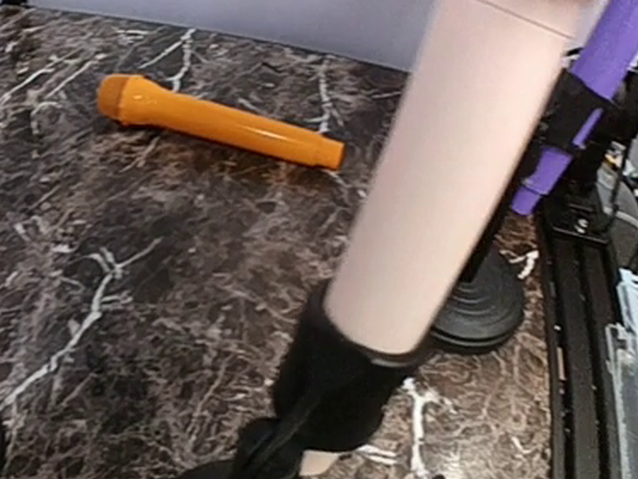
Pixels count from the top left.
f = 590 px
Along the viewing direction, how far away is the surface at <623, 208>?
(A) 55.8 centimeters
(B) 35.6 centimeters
A
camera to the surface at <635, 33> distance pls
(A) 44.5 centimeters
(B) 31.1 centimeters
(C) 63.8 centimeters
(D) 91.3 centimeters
B
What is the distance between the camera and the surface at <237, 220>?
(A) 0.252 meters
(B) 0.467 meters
B
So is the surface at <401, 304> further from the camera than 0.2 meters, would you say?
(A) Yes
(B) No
B
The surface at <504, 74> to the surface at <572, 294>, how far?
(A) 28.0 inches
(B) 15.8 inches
B
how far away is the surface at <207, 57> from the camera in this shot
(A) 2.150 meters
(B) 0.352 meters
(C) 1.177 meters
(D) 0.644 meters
D
